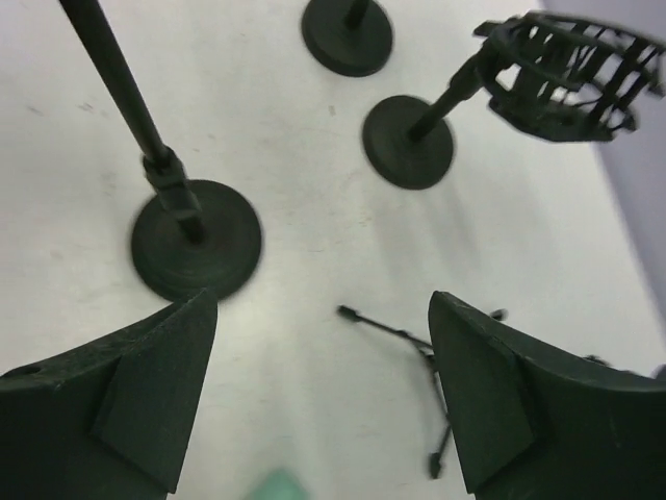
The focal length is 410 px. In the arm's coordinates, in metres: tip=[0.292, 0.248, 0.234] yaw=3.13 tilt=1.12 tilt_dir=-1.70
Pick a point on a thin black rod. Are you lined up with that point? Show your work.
Thin black rod: at (88, 21)
Spot straight below the gripper: (268, 329)
Offset right in the picture ~ -0.089 m
Offset up in the picture ~ 0.098 m
Picture right, in the arm's axes = (cos(yaw), sin(yaw)) = (cos(3.13), sin(3.13)) = (-1.000, 0.012)
Picture up, in the arm's axes = (-sin(yaw), cos(yaw)) = (-0.012, -1.000)
Move = offset right * picture right + offset up * picture up = -0.089 * (-1.000, 0.012) + 0.098 * (-0.012, -1.000) = (0.088, -0.099) m
New position = tip + move = (0.292, 0.248) + (0.088, -0.099) = (0.380, 0.149) m
Distance to move = sqrt(0.088**2 + (-0.099)**2) = 0.132 m
Lined up (within 0.02 m)? 0.132 >= 0.02, so no
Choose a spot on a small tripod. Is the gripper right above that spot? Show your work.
Small tripod: at (435, 466)
Spot straight below the gripper: (268, 329)
Offset right in the picture ~ 0.158 m
Offset up in the picture ~ -0.125 m
Picture right, in the arm's axes = (cos(yaw), sin(yaw)) = (cos(3.13), sin(3.13)) = (-1.000, 0.012)
Picture up, in the arm's axes = (-sin(yaw), cos(yaw)) = (-0.012, -1.000)
Move = offset right * picture right + offset up * picture up = 0.158 * (-1.000, 0.012) + (-0.125) * (-0.012, -1.000) = (-0.157, 0.127) m
New position = tip + move = (0.292, 0.248) + (-0.157, 0.127) = (0.135, 0.375) m
Distance to move = sqrt((-0.157)**2 + 0.127**2) = 0.202 m
Lined up (within 0.02 m)? 0.202 >= 0.02, so no
